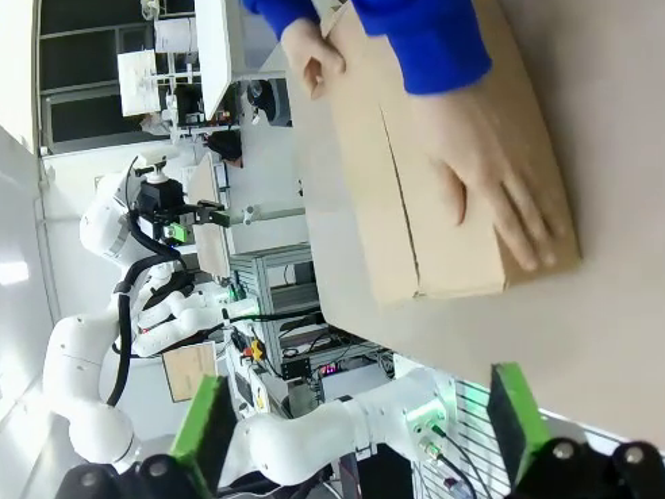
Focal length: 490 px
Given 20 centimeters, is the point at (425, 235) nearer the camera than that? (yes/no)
no
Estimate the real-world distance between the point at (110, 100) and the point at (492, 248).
around 508.6 centimeters
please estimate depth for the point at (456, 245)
around 43.7 centimeters
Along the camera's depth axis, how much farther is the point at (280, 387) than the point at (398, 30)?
around 230.1 centimeters
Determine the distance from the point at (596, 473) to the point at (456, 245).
around 35.6 centimeters
